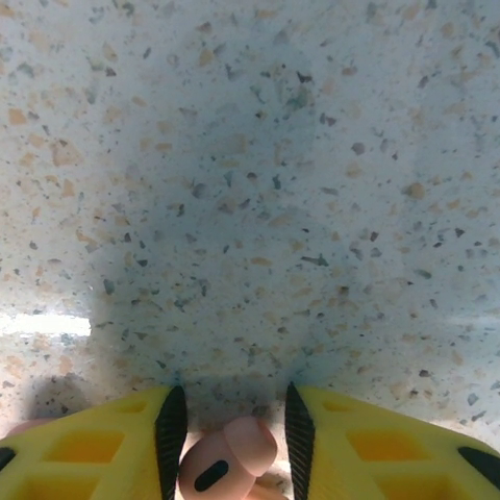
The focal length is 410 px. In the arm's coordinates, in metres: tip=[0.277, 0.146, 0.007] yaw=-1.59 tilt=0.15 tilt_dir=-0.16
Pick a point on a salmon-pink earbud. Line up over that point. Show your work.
Salmon-pink earbud: at (217, 466)
Where the gripper would land: (232, 405)
Gap right in the picture ≈ -0.004 m
Gap up in the picture ≈ -0.007 m
Picture right, in the arm's axes = (cos(yaw), sin(yaw)) = (cos(-1.59), sin(-1.59)) = (-0.019, -1.000)
Picture up, in the arm's axes = (-sin(yaw), cos(yaw)) = (1.000, -0.019)
Move = gap right · picture right + gap up · picture up = -0.004 · (-0.019, -1.000) + (-0.007) · (1.000, -0.019) = (-0.007, 0.004) m
Target = tip + move = (0.277, 0.146) + (-0.007, 0.004) = (0.270, 0.150) m
Length of the move = √((-0.007)² + 0.004²) = 0.008 m
Already lined up (within 0.02 m)? 0.008 < 0.02, so yes
